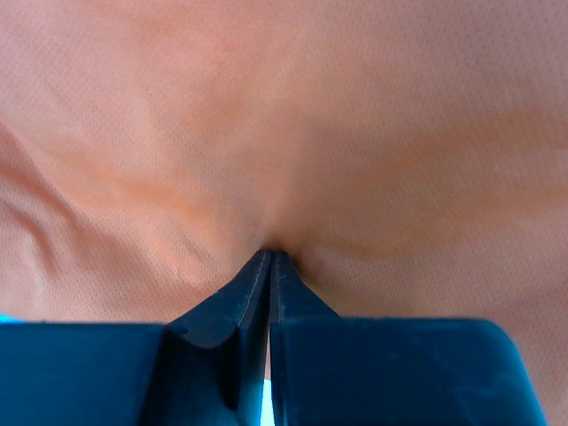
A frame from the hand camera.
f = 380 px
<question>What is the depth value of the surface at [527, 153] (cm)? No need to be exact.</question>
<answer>Approximately 11 cm.</answer>
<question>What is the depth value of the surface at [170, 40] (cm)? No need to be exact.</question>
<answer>Approximately 12 cm.</answer>
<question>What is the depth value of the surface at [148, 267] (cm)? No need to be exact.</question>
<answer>Approximately 15 cm.</answer>
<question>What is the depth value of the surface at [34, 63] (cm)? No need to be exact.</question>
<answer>Approximately 13 cm.</answer>
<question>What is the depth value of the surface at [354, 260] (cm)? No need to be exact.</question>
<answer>Approximately 13 cm.</answer>
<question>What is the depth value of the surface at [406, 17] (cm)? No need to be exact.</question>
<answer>Approximately 10 cm.</answer>
